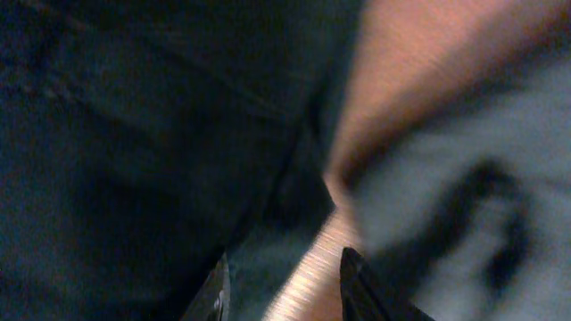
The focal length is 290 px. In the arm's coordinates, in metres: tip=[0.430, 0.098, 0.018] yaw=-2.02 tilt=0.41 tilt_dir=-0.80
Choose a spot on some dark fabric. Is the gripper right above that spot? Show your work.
Dark fabric: at (167, 96)
Where the gripper would land: (276, 242)
Error right in the picture ≈ -0.041 m
Error up in the picture ≈ 0.057 m
Picture right, in the arm's axes = (cos(yaw), sin(yaw)) = (cos(-2.02), sin(-2.02)) = (-0.434, -0.901)
Picture up, in the arm's axes = (-sin(yaw), cos(yaw)) = (0.901, -0.434)
Move = error right × picture right + error up × picture up = -0.041 × (-0.434, -0.901) + 0.057 × (0.901, -0.434) = (0.069, 0.012) m
New position = tip + move = (0.430, 0.098) + (0.069, 0.012) = (0.499, 0.110) m
Distance to move = √(0.069² + 0.012²) = 0.070 m
Lined up (within 0.02 m)? 0.070 ≥ 0.02, so no
